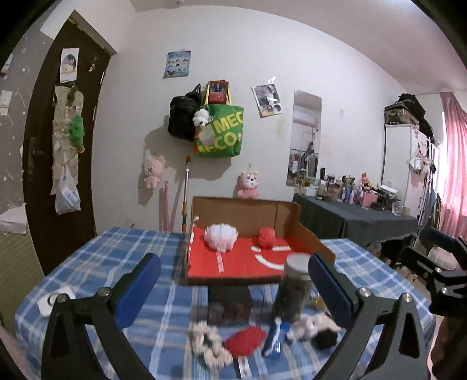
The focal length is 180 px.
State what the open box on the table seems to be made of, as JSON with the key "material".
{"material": "cardboard"}
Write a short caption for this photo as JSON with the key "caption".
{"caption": "A robot gripper reaches over a table in a cluttered room"}
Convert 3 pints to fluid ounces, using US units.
48 fluid ounces
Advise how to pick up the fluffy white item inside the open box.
Pinch it gently from above.
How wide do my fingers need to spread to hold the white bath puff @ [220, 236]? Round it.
0.09 m
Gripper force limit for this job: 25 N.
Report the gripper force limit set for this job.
25 N
